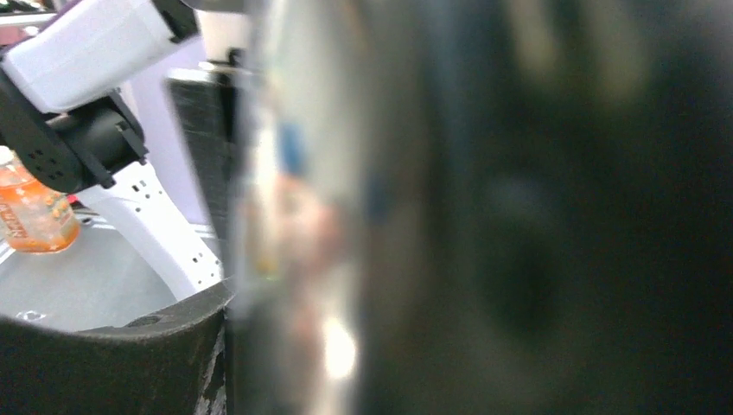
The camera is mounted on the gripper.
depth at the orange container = 63.9 cm.
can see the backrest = No.
